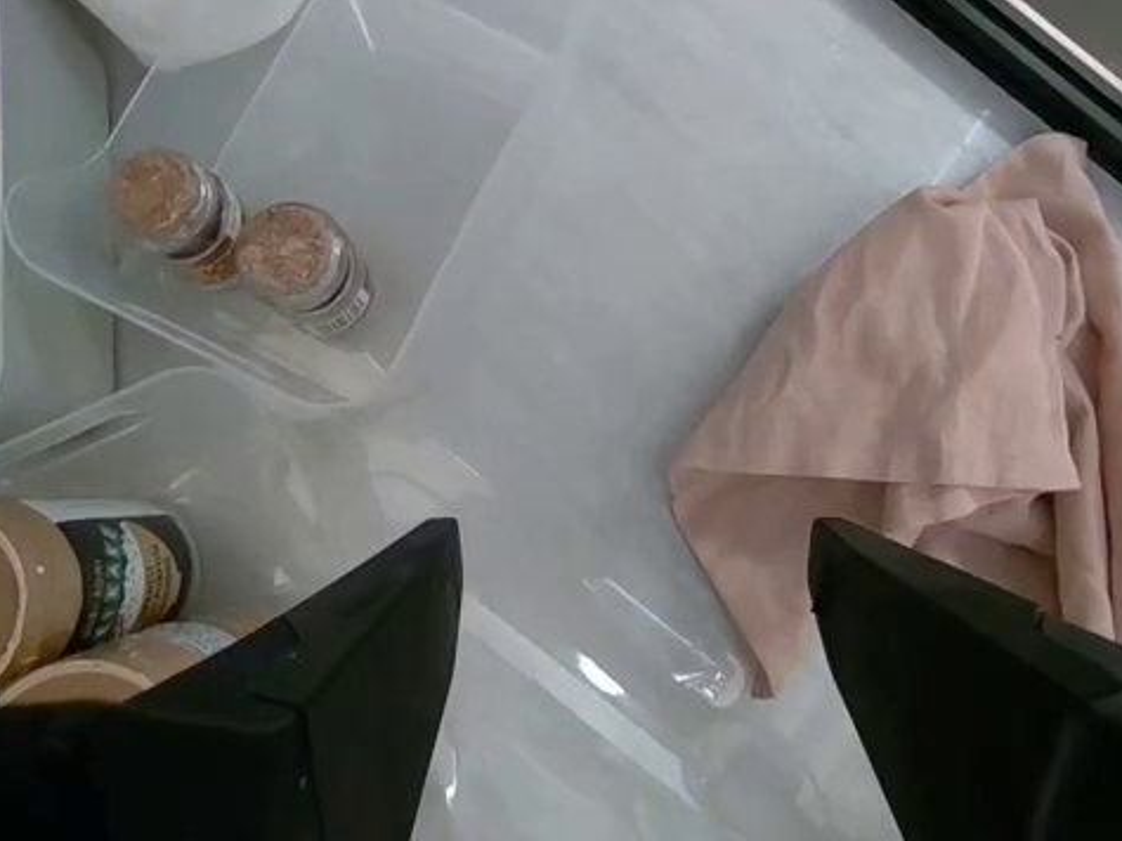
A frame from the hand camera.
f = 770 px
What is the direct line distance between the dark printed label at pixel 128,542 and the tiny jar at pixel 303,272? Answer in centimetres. around 10.6 centimetres
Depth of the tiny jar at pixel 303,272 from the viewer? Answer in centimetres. around 26.6 centimetres
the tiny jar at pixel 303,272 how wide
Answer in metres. around 0.036 metres
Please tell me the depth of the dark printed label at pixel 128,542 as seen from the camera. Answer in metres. around 0.250 metres
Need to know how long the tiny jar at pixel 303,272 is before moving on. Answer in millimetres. around 58 millimetres
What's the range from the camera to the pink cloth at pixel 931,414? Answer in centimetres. around 27.5 centimetres
